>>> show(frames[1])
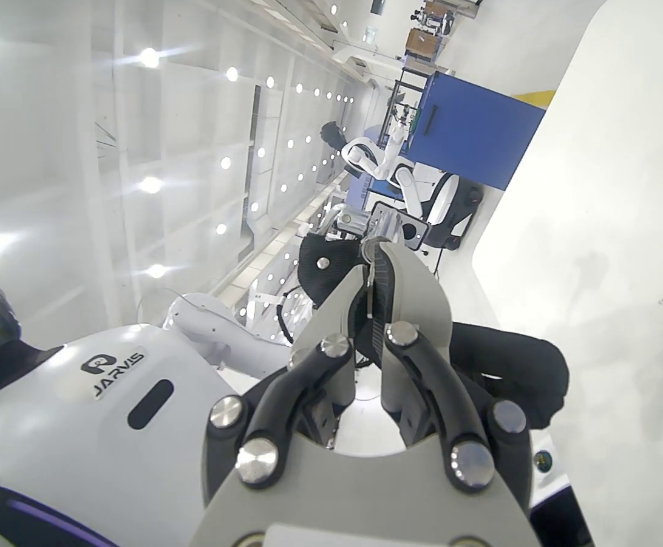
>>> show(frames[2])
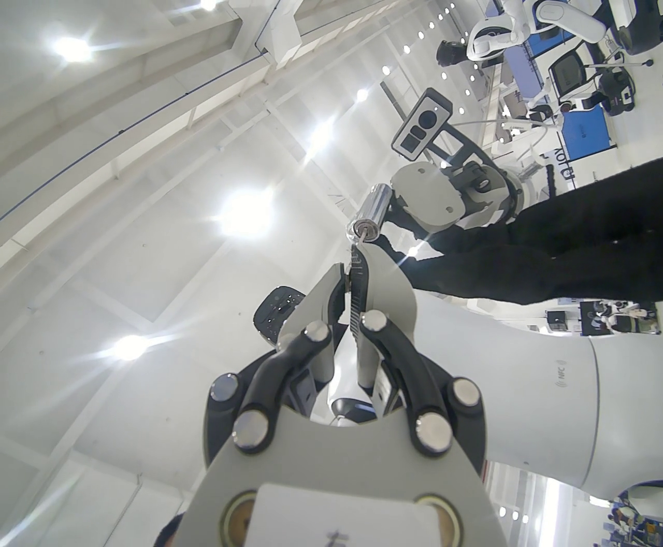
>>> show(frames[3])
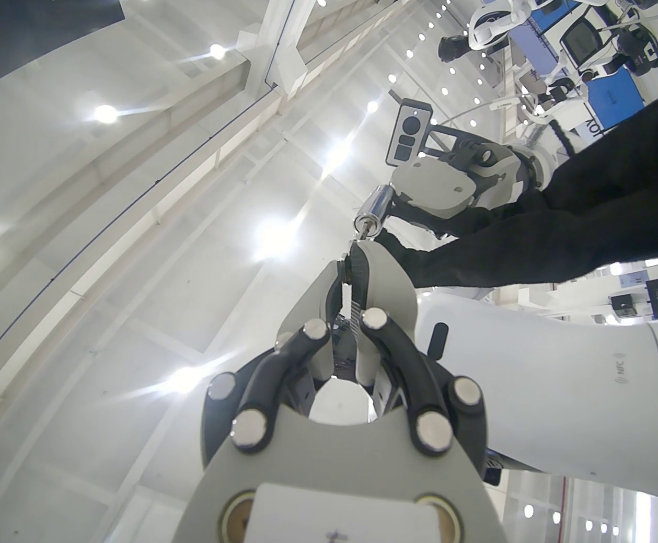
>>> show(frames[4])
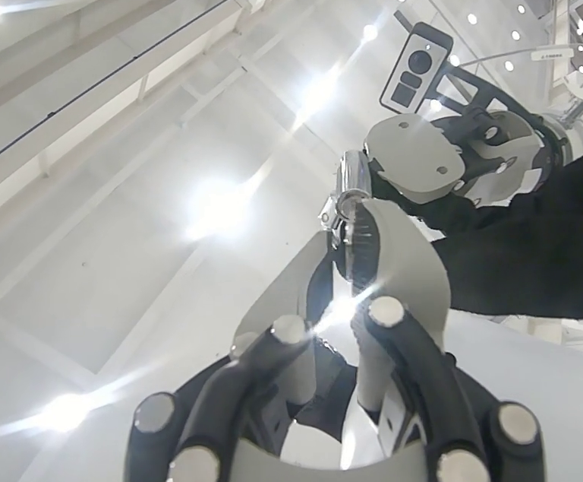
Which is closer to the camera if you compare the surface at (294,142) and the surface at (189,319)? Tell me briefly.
Looks like the surface at (189,319).
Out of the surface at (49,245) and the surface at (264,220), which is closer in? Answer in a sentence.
The nearer one is the surface at (49,245).
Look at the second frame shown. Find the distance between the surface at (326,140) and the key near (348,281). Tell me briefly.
Looks like 14.0 feet.
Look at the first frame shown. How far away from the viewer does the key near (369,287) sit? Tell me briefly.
0.4 feet.
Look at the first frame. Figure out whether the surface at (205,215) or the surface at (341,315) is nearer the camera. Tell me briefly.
Should be the surface at (341,315).
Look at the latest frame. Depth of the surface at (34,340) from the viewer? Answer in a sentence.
I'd say 9.1 feet.
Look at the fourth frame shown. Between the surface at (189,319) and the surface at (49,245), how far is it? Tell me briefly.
Straight line: 4.2 feet.
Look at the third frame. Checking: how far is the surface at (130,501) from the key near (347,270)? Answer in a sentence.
I get 13.4 feet.
